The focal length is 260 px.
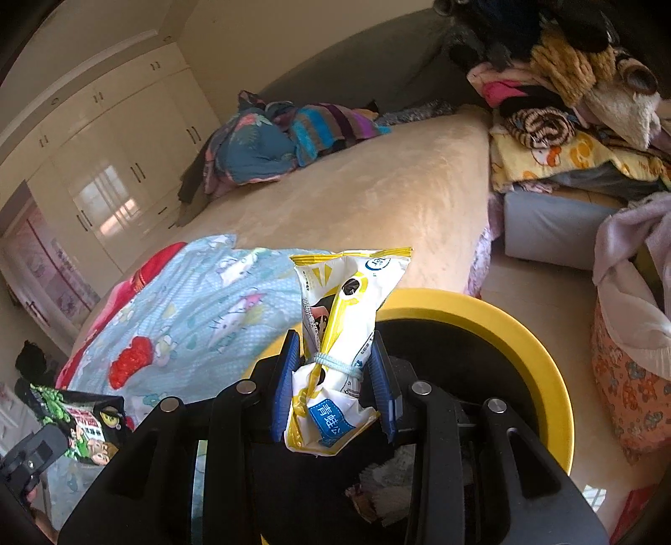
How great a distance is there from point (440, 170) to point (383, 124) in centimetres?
79.6

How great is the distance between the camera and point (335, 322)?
10.6 centimetres

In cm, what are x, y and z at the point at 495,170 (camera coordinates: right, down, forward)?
(48.5, -31.3, 61.5)

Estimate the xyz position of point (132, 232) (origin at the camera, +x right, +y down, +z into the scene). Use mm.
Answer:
(-2162, -462, 2110)

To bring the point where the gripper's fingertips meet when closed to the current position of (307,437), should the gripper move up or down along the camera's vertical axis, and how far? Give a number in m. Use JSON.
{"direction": "down", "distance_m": 0.029}

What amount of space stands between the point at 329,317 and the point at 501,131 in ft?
2.706

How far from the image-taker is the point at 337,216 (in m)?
0.480

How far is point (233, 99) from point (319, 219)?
266.5cm

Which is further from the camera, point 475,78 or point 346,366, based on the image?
point 475,78

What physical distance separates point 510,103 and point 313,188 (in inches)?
26.02

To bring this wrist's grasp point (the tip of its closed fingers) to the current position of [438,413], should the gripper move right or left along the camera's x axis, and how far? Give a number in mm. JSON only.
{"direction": "right", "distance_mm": 29}

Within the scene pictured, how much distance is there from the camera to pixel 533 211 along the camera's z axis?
0.559 meters

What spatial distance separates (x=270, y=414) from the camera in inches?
2.68

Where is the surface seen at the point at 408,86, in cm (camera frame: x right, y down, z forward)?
(38.9, -98.0, 103.2)

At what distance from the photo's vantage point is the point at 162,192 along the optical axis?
2.280 metres

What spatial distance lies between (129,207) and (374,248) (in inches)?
112.77

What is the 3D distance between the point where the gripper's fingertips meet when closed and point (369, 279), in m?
0.041

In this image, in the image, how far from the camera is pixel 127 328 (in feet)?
1.619

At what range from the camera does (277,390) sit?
77 mm

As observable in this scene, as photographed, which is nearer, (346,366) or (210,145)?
(346,366)

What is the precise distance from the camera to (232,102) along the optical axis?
2.205 metres

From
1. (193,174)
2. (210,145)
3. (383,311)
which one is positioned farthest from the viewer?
(193,174)

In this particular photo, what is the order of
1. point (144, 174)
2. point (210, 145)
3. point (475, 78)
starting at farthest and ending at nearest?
1. point (144, 174)
2. point (210, 145)
3. point (475, 78)

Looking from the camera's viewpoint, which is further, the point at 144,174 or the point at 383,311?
the point at 144,174

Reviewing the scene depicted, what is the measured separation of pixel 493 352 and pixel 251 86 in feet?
8.979

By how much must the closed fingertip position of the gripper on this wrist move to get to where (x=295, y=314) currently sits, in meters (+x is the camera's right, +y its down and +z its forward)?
(-0.047, 0.009, 0.169)

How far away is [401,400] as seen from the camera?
0.236 feet
